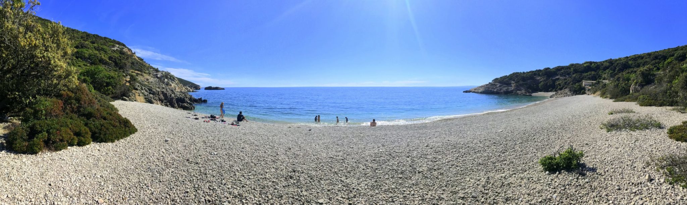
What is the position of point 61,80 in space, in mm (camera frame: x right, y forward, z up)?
(-12929, 11539, 1015)

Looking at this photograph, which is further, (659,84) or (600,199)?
(659,84)

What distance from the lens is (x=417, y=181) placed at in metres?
7.86

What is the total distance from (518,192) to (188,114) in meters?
25.6

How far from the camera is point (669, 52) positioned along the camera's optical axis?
70.2 meters

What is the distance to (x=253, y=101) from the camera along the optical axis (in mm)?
61375

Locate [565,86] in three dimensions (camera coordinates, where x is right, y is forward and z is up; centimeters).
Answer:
(7016, 7956, 509)

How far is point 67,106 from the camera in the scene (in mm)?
11633

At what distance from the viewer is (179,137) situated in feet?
41.9

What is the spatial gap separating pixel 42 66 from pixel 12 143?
4101 millimetres

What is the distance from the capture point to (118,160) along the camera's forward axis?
9016 millimetres

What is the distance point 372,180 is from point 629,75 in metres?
56.4

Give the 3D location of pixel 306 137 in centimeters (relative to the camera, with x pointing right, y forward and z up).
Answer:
(-222, 1508, -209)

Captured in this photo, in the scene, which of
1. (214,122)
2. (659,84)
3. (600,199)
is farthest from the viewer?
(659,84)

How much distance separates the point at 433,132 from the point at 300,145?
907cm

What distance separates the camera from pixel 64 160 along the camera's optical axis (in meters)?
8.40

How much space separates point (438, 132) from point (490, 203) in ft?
34.6

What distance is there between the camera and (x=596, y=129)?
40.4 ft

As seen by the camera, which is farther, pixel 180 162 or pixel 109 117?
pixel 109 117

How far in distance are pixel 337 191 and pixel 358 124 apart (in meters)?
18.5

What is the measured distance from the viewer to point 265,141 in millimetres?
13258

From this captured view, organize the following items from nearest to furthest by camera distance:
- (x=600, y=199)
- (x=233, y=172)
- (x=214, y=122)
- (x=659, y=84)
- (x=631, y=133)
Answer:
(x=600, y=199) → (x=233, y=172) → (x=631, y=133) → (x=214, y=122) → (x=659, y=84)

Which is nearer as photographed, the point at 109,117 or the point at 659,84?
the point at 109,117
